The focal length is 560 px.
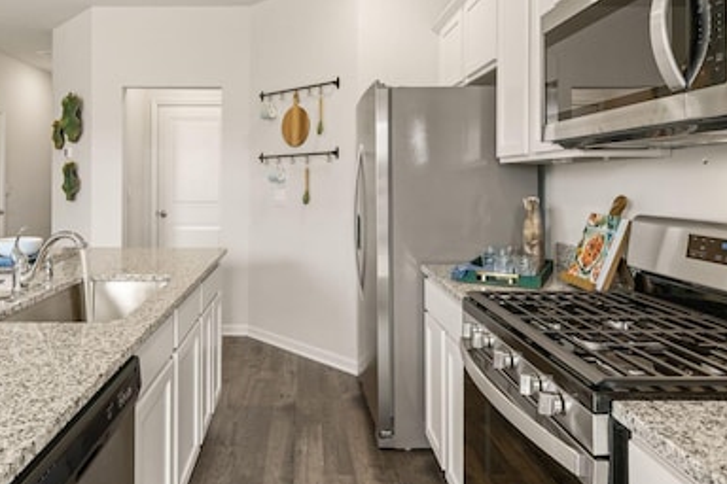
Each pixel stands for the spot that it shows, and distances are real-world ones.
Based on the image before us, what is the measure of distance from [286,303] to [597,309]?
2883 mm

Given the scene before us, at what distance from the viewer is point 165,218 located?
5279 millimetres

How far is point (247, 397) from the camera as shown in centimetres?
321

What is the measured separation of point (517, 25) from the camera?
7.11 feet

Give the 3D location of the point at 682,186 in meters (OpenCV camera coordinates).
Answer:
(0.92, -0.17, 1.74)

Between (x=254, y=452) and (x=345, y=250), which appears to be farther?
(x=345, y=250)

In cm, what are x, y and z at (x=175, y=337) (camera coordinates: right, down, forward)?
(-60, 30, 177)

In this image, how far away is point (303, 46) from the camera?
3.95 meters

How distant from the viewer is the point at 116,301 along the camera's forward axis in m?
2.10

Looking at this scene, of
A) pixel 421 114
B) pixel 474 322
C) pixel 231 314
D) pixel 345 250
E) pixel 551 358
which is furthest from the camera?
pixel 231 314

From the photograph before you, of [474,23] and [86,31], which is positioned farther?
[86,31]

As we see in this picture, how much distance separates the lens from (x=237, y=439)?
2671mm

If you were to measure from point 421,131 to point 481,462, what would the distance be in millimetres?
1410

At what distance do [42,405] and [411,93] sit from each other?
6.46 ft

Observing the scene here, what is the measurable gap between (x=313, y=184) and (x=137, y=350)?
2.74m

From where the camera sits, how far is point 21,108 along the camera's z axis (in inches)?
242

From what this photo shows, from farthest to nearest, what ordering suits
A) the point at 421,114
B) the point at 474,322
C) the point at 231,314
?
the point at 231,314 > the point at 421,114 > the point at 474,322

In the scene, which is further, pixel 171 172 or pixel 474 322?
pixel 171 172

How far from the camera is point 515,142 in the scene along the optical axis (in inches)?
87.1

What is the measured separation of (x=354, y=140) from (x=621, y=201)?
191cm

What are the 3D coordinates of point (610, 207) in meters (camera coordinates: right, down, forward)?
(0.88, -0.14, 2.13)

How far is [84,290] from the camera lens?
204 cm

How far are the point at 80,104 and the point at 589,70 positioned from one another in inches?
165
